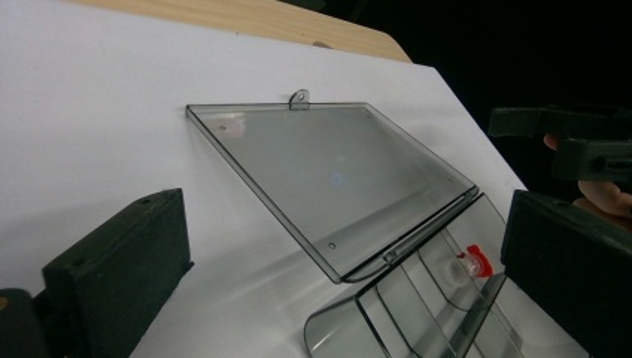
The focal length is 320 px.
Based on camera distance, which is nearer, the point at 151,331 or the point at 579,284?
the point at 579,284

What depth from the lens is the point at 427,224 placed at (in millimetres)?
182

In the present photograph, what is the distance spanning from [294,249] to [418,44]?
1236mm

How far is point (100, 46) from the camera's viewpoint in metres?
0.167

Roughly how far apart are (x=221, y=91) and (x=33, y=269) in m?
0.134

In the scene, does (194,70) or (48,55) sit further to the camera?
(194,70)

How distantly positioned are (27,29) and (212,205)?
0.117 m

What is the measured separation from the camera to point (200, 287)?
13.4 centimetres

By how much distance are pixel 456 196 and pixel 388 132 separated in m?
0.098

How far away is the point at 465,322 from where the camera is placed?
0.212 m

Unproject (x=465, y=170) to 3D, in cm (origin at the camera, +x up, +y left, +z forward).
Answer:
(1.0, -17.4, 37.6)

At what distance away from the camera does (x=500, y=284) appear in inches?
9.32

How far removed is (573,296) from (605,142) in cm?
16.3

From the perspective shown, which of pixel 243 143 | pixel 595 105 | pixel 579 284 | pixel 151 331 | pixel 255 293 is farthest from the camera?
pixel 595 105

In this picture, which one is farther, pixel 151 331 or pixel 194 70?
pixel 194 70

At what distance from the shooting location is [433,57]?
3.895 feet

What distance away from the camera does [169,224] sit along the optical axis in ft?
0.242

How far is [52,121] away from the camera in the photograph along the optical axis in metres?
0.134

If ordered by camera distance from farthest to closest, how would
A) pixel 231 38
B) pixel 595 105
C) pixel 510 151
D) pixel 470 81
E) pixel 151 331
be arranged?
pixel 470 81 > pixel 510 151 > pixel 595 105 > pixel 231 38 > pixel 151 331

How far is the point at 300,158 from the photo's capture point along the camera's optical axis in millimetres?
211

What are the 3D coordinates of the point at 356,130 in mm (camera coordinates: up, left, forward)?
(41, -34, 269)

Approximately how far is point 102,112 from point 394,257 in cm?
14.9

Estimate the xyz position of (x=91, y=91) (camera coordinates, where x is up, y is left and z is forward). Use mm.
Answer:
(41, 105, 151)
